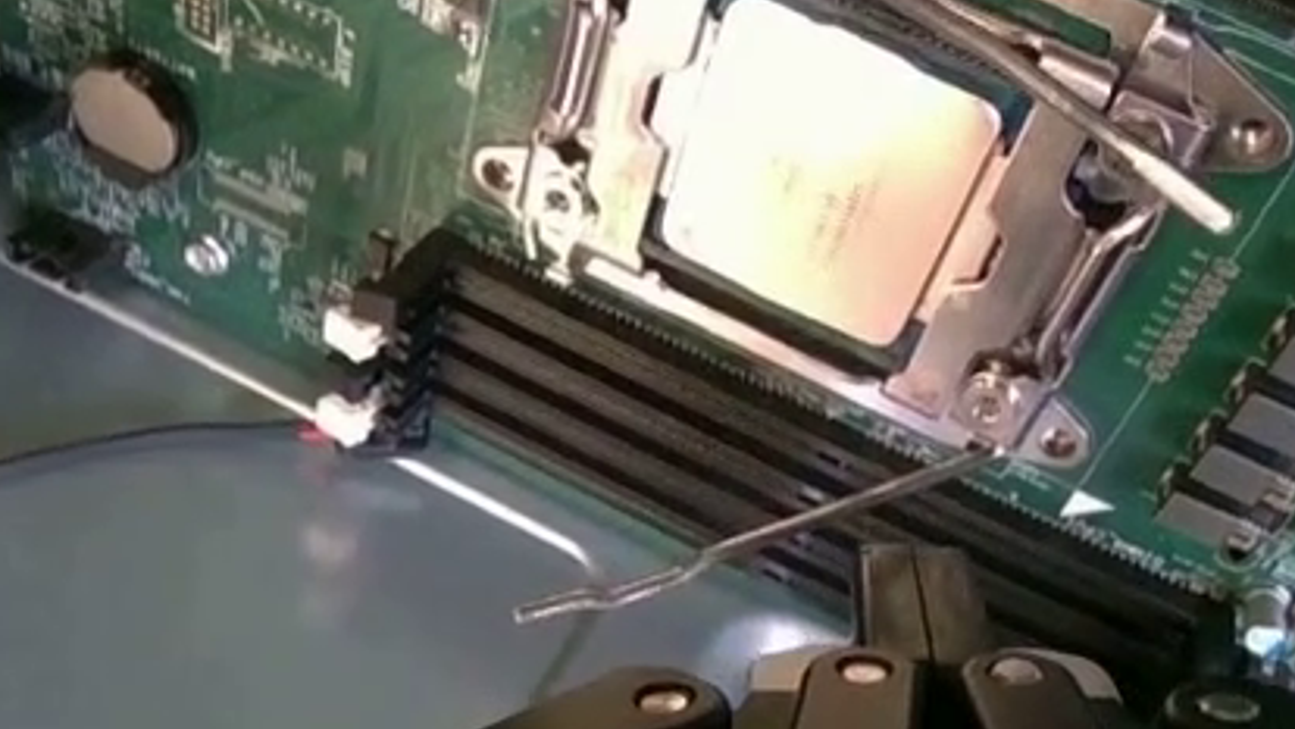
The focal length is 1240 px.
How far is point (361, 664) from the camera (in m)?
0.191
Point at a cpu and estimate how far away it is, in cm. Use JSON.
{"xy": [817, 164], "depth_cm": 16.1}
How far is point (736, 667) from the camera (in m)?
0.214
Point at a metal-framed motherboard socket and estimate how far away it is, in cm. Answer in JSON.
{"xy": [595, 42], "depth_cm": 16.5}
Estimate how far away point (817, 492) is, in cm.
19.9
